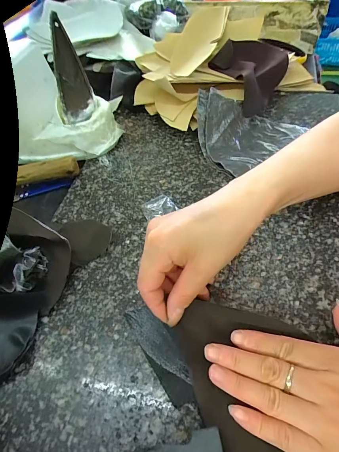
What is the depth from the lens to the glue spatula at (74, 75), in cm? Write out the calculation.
Opposite edges: (54, 11), (68, 124)
Real span across the view ≈ 14.7 cm
Span in pixels = √((68 − 54)² + (124 − 11)²) = 114 px
Focal length ≈ 280 px
Distance from the camera = focal length × real span ÷ span in pixels = 280 × 14.7 ÷ 114 = 36.1 cm
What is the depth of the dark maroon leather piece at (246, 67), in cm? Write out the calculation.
Opposite edges: (283, 49), (244, 116)
Real span across the view ≈ 11.7 cm
Span in pixels = √((283 − 244)² + (116 − 49)²) = 78 px
Distance from the camera = focal length × real span ÷ span in pixels = 280 × 11.7 ÷ 78 = 42.0 cm
